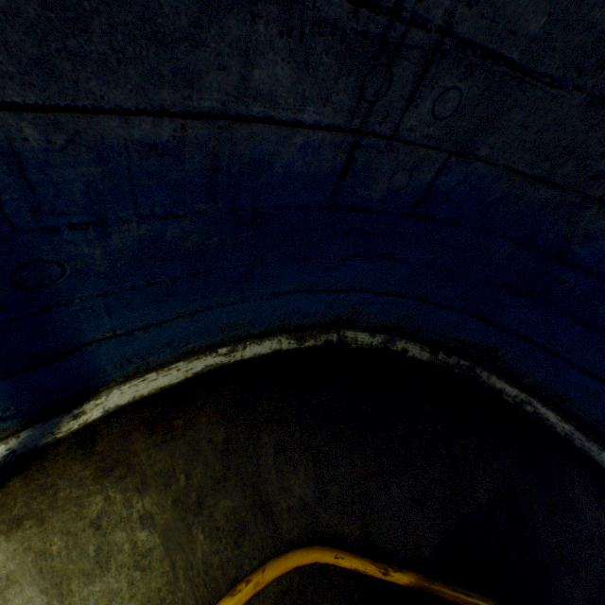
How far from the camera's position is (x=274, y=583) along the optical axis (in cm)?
151

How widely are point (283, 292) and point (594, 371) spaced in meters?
2.37

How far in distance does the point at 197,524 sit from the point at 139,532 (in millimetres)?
267

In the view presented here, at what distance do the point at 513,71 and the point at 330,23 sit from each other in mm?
760

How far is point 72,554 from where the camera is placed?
1368 mm

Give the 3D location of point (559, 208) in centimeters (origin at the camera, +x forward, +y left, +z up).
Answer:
(158, -134, 49)

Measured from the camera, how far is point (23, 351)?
114cm

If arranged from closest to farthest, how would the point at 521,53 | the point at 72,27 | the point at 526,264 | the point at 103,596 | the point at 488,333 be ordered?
1. the point at 72,27
2. the point at 521,53
3. the point at 103,596
4. the point at 526,264
5. the point at 488,333

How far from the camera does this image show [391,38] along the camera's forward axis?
3.01ft

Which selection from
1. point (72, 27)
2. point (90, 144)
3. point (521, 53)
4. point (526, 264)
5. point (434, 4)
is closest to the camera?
point (72, 27)

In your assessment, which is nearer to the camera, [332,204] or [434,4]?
[434,4]

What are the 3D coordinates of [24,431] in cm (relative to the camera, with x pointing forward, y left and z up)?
(147, 136, -63)

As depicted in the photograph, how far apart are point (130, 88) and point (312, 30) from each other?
499 mm

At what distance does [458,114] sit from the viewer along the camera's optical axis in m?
1.19

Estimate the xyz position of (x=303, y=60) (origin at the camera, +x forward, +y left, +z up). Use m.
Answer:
(0.87, 0.00, 0.69)

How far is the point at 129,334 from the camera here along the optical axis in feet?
4.74

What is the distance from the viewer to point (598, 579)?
199 cm

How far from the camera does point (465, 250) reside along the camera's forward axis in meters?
1.84

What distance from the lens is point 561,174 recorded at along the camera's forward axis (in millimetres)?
1455

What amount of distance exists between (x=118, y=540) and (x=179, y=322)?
41.7 inches

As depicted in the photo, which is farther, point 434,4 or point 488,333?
point 488,333

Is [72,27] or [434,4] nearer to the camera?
[72,27]

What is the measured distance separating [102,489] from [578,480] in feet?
11.0
